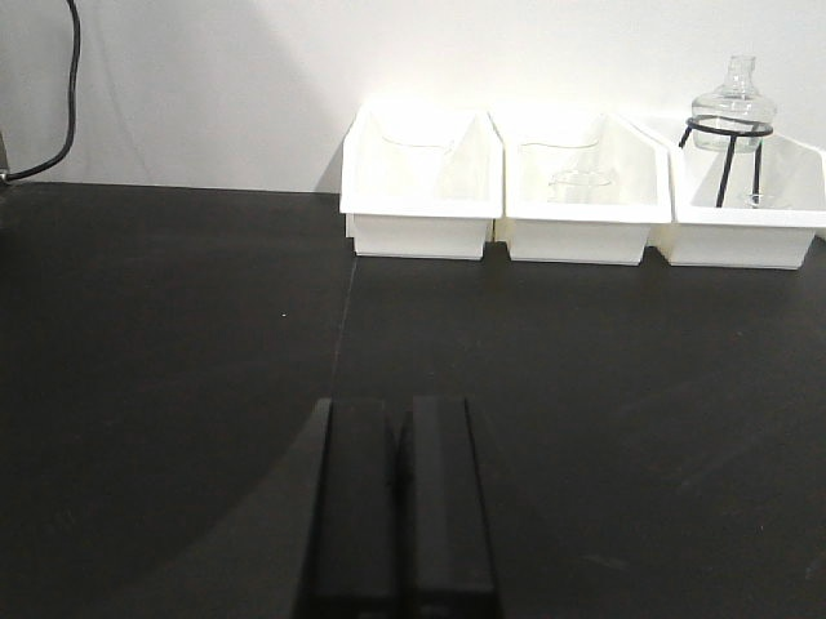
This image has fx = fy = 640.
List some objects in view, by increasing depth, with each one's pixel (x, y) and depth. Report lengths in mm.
white plastic bin: [777, 234]; 619 mm
black metal stand: [758, 129]; 621 mm
clear glass bottle: [737, 99]; 622 mm
white plastic bin: [582, 186]; 680 mm
white plastic bin: [418, 179]; 797 mm

